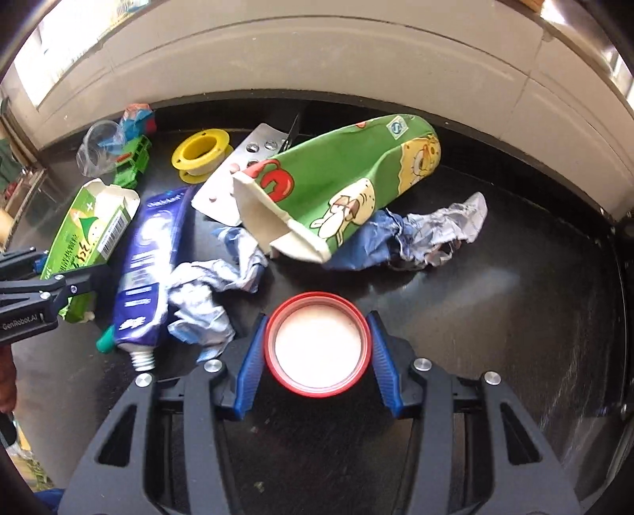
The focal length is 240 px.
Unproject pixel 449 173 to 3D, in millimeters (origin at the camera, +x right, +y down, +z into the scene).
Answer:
(117, -77, 184)

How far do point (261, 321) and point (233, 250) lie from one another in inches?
1.85

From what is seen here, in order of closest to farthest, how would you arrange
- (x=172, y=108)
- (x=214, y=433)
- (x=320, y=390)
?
(x=214, y=433)
(x=320, y=390)
(x=172, y=108)

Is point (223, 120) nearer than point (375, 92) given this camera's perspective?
No

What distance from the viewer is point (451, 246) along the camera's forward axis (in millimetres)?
134

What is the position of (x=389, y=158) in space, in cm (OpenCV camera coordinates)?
(3.8, -5.4, 11.9)

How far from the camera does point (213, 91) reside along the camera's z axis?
18.8 centimetres

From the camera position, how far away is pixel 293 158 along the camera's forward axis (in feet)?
0.388

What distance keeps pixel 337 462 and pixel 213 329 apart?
0.328ft

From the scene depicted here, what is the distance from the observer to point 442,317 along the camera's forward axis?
134 millimetres

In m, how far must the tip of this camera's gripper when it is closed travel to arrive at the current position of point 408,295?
0.057

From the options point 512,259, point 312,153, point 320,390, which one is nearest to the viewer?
point 320,390

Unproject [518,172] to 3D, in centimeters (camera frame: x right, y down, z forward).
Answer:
(18.3, -7.9, 15.5)

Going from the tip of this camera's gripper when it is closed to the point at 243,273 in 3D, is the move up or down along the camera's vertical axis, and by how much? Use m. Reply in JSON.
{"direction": "up", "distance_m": 0.029}

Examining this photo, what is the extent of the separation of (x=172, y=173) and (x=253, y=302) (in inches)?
6.24

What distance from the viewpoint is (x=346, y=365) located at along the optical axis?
0.106m

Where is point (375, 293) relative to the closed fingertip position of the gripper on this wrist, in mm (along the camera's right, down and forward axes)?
(33, -16, 13)

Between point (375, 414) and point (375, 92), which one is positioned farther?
point (375, 92)

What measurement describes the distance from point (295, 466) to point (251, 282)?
0.356 feet

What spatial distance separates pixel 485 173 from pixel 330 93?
15.6 centimetres

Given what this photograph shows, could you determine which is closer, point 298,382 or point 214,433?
point 214,433

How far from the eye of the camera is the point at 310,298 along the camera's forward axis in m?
0.118

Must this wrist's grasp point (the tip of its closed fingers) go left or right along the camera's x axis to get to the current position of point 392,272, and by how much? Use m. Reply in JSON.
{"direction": "right", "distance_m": 0.045}

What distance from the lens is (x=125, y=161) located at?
0.178 metres

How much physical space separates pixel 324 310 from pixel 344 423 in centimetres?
6.6

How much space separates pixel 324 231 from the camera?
9.9cm

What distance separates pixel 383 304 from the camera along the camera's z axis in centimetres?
13.9
